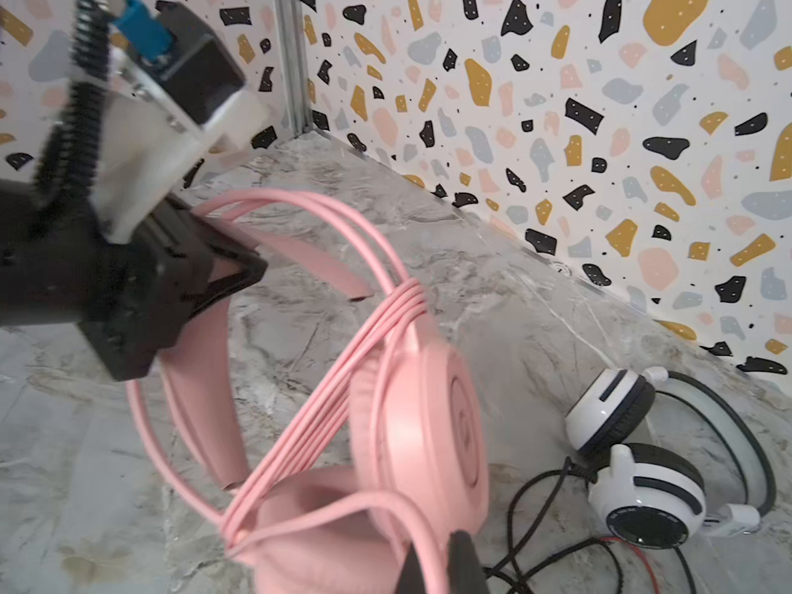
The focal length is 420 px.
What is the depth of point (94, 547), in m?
0.359
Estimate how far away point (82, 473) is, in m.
0.393
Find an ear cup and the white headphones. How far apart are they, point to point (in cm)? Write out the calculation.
Ear cup: pixel (326, 572), depth: about 17.6 cm
White headphones: pixel (648, 488), depth: about 36.2 cm
Difference across the image: about 22.9 cm
Depth difference = 36.2 - 17.6 = 18.6 cm
Distance = sqrt(difference across the image^2 + depth difference^2) = sqrt(22.9^2 + 18.6^2) = 29.5 cm
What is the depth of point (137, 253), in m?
0.186
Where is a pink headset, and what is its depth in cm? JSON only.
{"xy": [414, 420], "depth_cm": 17.7}
